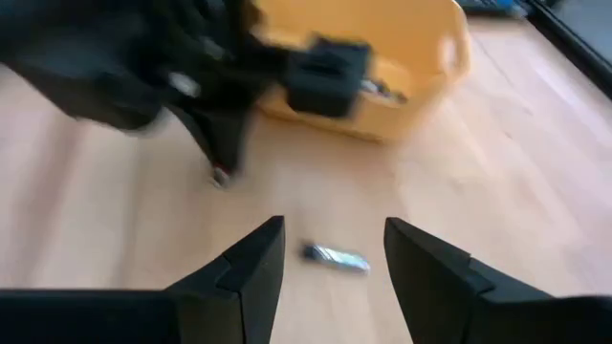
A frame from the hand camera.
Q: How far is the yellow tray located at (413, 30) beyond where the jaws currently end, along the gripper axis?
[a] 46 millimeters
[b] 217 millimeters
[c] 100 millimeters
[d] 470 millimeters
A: b
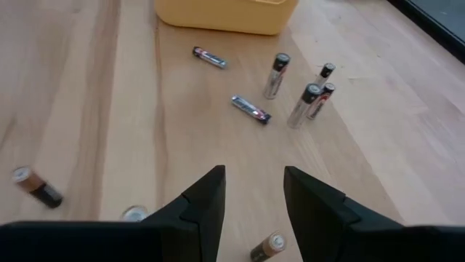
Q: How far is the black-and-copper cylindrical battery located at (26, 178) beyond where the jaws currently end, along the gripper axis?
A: 12 millimeters
